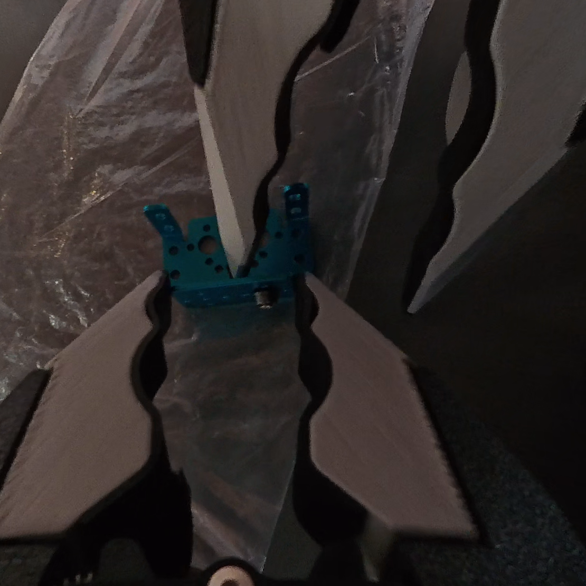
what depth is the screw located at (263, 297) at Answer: 14.6 centimetres
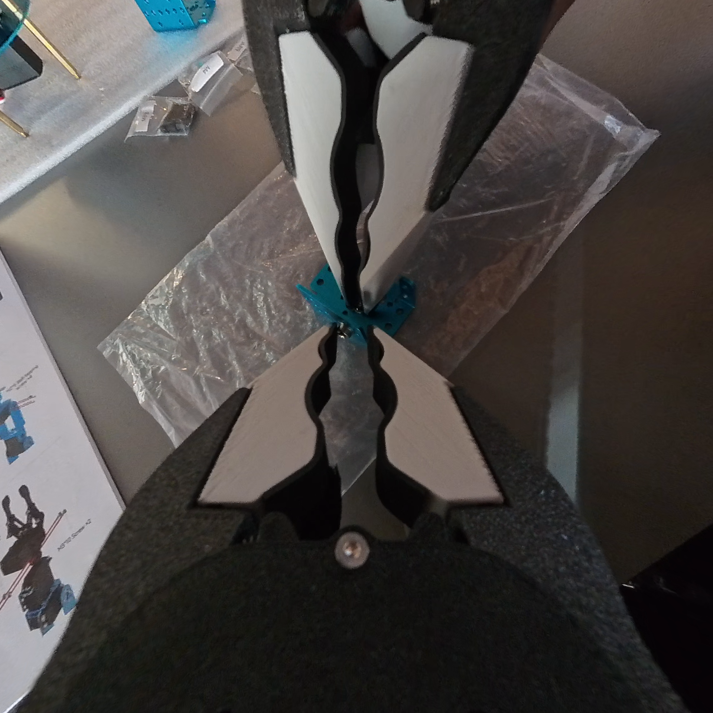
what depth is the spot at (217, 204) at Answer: 20.5 centimetres
